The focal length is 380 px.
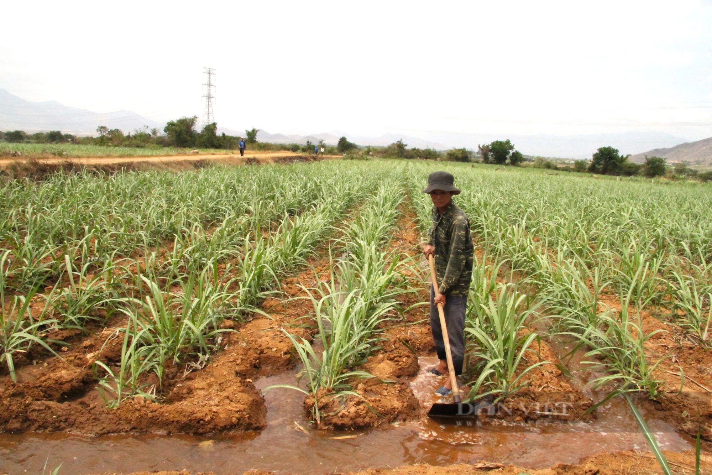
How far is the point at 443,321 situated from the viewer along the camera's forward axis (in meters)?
2.43

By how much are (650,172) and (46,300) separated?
45268mm

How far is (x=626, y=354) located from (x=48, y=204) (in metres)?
6.49

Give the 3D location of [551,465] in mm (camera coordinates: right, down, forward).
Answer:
(1025, 1197, 1986)

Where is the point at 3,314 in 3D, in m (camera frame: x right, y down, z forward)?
(-2.31, 0.50, 2.47)

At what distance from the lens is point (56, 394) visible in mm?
2324

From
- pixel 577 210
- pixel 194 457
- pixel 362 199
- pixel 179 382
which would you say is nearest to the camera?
pixel 194 457

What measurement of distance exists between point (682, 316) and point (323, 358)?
3.37m

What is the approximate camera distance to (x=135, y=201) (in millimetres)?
5645

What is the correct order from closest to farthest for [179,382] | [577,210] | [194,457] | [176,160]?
[194,457]
[179,382]
[577,210]
[176,160]

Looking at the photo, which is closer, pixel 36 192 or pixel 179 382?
pixel 179 382

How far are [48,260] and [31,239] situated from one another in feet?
0.83

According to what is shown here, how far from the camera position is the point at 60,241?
4340 mm

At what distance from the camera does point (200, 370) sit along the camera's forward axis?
8.61 feet

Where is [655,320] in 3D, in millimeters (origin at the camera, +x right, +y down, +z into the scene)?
(2843, 785, 3588)

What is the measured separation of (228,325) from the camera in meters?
3.13

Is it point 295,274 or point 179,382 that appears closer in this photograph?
point 179,382

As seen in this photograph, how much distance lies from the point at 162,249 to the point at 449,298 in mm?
3630

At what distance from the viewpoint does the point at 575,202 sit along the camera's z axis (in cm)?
856

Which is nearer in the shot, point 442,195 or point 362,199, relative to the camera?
point 442,195

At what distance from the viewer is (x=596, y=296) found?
3201 mm

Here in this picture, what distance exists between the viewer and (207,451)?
204 centimetres

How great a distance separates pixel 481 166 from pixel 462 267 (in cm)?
3810
